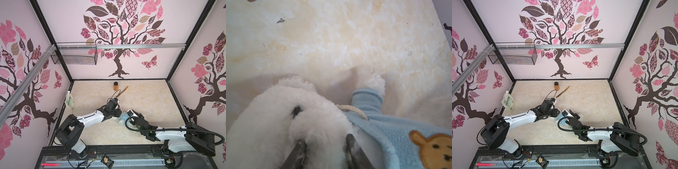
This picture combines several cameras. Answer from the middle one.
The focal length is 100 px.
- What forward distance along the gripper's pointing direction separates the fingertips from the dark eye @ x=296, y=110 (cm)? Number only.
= 1.1
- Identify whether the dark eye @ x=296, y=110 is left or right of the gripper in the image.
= left
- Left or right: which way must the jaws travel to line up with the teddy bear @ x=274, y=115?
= left
